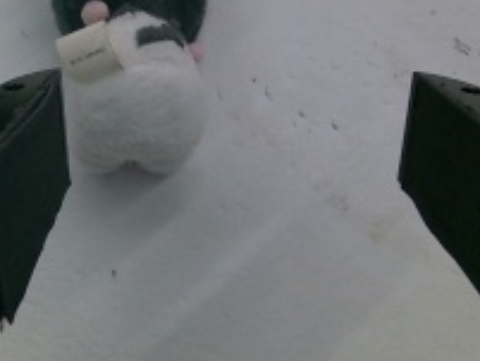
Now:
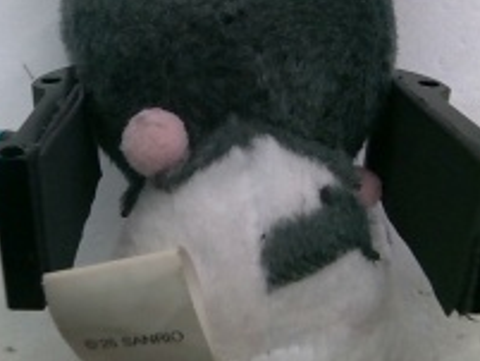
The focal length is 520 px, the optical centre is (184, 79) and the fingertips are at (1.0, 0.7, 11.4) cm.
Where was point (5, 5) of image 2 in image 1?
[12, 1]
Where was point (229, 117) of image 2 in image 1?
[125, 3]
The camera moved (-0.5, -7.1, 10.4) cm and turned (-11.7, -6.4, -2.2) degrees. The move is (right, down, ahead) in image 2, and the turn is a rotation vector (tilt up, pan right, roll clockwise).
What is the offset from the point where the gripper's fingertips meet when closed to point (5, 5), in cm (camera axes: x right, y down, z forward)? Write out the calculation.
In image 1: (12, 1)
Lens distortion: small
Without the rotation = (12, 1) rotated by (11.7, 6.4, 2.2) degrees = (72, -114)
Shift in y = -114 - 5 = -119 px
Pixels from centre = -114 - 79 = -193 px
Depth = (focal length * move down - pixels from centre * move ahead) / shift = (520 * (-7.1) - (-193) * 10.4) / (-119) = (-3692 - (-2007.2)) / (-119) = -1684.8 / (-119) = 14.2 cm
Right of the camera = (x - centre x) * depth / focal length = (5 - 184) * 14.2 / 520 = -4.9 cm
Down from the camera = (y - centre y) * depth / focal length = (5 - 79) * 14.2 / 520 = -2.0 cm
From the fingertips = (right, down, depth) - fingertips = (-4.9, -2.0, 14.2) - (1.0, 0.7, 11.4) = (-5.9, -2.7, 2.8) cm
Between the fingers? no
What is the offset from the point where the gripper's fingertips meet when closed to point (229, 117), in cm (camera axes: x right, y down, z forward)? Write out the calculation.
In image 1: (125, 3)
Lens distortion: small
Without the rotation = (125, 3) rotated by (11.7, 6.4, 2.2) degrees = (187, -111)
Shift in y = -111 - 117 = -228 px
Pixels from centre = -111 - 79 = -190 px
Depth = (focal length * move down - pixels from centre * move ahead) / shift = (520 * (-7.1) - (-190) * 10.4) / (-228) = (-3692 - (-1976)) / (-228) = -1716 / (-228) = 7.5 cm
Right of the camera = (x - centre x) * depth / focal length = (229 - 184) * 7.5 / 520 = 0.6 cm
Down from the camera = (y - centre y) * depth / focal length = (117 - 79) * 7.5 / 520 = 0.5 cm
From the fingertips = (right, down, depth) - fingertips = (0.6, 0.5, 7.5) - (1.0, 0.7, 11.4) = (-0.4, -0.2, -3.9) cm
Between the fingers? maybe
